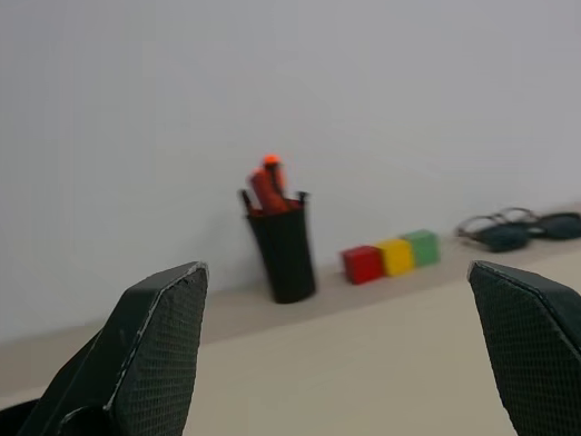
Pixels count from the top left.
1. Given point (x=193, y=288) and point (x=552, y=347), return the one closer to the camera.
point (x=552, y=347)
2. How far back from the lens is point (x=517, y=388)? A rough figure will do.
about 8 centimetres
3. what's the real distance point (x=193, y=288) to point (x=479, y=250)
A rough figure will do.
about 56 centimetres
